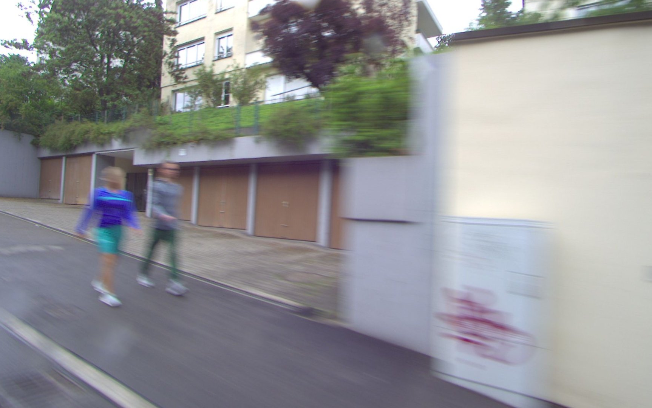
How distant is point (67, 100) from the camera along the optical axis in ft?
72.4

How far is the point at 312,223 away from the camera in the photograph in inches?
454

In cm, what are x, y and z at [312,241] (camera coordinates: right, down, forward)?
(-42, 111, 1149)

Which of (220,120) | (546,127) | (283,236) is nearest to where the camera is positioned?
(546,127)

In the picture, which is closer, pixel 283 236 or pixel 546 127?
pixel 546 127

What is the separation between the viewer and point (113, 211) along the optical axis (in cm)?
479

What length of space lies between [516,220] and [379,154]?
61.5 inches

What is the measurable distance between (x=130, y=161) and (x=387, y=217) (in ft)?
59.8

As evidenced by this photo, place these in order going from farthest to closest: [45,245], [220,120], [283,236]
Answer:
[220,120] > [283,236] > [45,245]

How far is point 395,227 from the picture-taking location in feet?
13.4

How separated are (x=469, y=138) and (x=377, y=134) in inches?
43.8

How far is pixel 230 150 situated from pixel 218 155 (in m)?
0.64

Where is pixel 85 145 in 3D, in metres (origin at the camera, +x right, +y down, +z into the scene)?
(-11.45, -2.67, 17.77)

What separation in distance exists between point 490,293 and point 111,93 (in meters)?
23.2

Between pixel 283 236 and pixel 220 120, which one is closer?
pixel 283 236

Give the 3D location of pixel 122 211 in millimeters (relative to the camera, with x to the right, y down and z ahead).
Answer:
(-2686, 91, 4915)

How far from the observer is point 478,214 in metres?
3.71

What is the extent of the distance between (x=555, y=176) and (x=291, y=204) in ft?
30.1

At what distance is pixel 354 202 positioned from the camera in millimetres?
4300

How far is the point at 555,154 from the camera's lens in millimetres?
3432

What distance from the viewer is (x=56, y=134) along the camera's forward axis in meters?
18.7

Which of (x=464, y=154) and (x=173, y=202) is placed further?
(x=173, y=202)

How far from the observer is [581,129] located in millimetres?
3339
